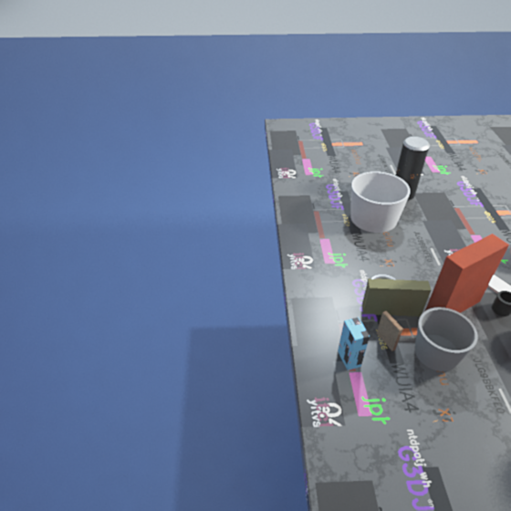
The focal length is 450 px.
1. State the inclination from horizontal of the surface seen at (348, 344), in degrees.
90 deg
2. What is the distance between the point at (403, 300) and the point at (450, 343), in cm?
10 centimetres
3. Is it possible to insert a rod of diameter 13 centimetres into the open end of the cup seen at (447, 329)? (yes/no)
no
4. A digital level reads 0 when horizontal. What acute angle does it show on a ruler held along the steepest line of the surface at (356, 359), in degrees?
90 deg
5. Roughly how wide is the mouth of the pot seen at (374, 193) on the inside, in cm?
11 centimetres
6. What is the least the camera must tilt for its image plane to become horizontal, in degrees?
47 deg
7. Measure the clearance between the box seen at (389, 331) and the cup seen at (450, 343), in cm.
2 centimetres
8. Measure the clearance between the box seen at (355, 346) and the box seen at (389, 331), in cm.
5 centimetres
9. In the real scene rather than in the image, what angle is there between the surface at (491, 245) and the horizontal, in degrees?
0 deg
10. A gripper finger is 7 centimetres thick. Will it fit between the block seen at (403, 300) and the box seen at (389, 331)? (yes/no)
no
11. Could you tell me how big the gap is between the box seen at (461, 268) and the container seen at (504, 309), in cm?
2 centimetres
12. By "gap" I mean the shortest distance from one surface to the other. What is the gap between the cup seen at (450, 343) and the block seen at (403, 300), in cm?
3 centimetres
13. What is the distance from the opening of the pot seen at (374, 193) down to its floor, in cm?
8 centimetres
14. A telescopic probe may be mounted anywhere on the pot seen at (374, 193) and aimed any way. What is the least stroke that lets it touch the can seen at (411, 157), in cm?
3 centimetres
